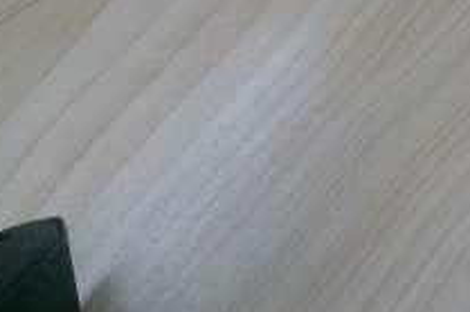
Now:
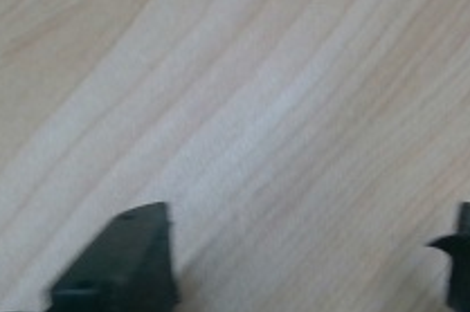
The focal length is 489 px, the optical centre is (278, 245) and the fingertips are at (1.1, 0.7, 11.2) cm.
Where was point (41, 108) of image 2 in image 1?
[24, 82]
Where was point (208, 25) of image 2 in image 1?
out of view
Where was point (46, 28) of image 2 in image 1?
[27, 2]
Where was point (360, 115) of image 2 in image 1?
[357, 71]
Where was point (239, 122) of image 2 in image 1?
[230, 84]
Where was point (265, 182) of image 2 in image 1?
[253, 150]
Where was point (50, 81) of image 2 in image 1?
[33, 55]
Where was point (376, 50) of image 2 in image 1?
[370, 5]
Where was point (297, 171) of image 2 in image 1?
[291, 133]
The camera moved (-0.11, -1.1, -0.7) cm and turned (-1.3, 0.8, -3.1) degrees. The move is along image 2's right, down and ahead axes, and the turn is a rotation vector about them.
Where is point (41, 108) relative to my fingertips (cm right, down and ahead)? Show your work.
Match in image 1: (24, 82)
Lens distortion: small
Corrected for the turn = (24, 82) rotated by (1.3, -0.8, 3.1) degrees = (23, 54)
Parallax in y = 54 − 108 = -54 px
Pixels from centre = 54 − 245 = -191 px
Depth = (focal length × move down − pixels from centre × move ahead) / parallax = (489 × (-1.1) − (-191) × (-0.7)) / (-54) = (-537.9 − 133.7) / (-54) = -671.6 / (-54) = 12.4 cm
Right of the camera = (x − centre x) × depth / focal length = (41 − 278) × 12.4 / 489 = -6.0 cm
Down from the camera = (y − centre y) × depth / focal length = (108 − 245) × 12.4 / 489 = -3.5 cm
From the fingertips = (right, down, depth) − fingertips = (-6.0, -3.5, 12.4) − (1.1, 0.7, 11.2) = (-7.1, -4.2, 1.2) cm
Would closing now pinch that exact spot? no
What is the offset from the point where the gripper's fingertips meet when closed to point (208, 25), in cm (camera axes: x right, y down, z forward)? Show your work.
Match in image 1: out of view, so can't triangulate
Depth by eye ≈ 13.4 cm
Right of the camera = (x − centre x) × depth / focal length = (208 − 278) × 13.4 / 489 = -1.9 cm
Down from the camera = (y − centre y) × depth / focal length = (25 − 245) × 13.4 / 489 = -6.0 cm
From the fingertips = (right, down, depth) − fingertips = (-1.9, -6.0, 13.4) − (1.1, 0.7, 11.2) = (-3.0, -6.7, 2.2) cm
Would closing now pinch that exact spot? no
